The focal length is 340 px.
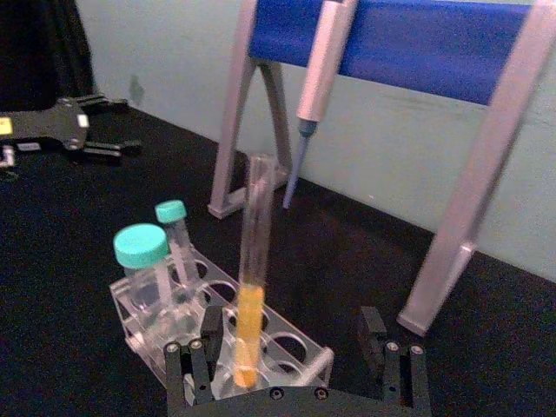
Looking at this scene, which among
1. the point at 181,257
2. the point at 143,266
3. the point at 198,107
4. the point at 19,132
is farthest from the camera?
the point at 198,107

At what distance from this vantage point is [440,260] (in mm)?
296

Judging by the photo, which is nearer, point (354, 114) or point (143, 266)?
point (143, 266)

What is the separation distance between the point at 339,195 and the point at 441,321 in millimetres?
245

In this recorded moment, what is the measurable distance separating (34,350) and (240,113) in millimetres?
315

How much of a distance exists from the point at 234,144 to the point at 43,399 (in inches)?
12.26

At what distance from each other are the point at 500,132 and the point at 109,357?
14.03 inches

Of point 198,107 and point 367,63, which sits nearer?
point 367,63

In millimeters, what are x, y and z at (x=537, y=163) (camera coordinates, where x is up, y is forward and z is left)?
(47, 355, -275)

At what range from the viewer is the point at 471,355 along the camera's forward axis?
30.5cm

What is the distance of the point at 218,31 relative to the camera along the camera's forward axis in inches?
22.72

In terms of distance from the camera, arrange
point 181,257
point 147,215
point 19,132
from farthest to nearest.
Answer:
point 147,215 → point 19,132 → point 181,257

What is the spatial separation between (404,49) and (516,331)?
28.6 cm

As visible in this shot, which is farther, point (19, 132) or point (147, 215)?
point (147, 215)

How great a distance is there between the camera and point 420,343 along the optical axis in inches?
12.36

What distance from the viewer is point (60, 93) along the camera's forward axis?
90.4 cm

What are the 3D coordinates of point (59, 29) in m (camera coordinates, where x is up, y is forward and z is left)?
(0.441, 0.832, 0.530)

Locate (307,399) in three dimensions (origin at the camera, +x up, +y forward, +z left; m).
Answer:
(-0.056, 0.101, -0.010)

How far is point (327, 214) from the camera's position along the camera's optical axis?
486mm

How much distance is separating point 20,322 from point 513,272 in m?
0.523

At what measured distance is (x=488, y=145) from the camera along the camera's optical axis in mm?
254

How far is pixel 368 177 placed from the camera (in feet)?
1.632

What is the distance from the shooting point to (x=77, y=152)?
36.3 centimetres
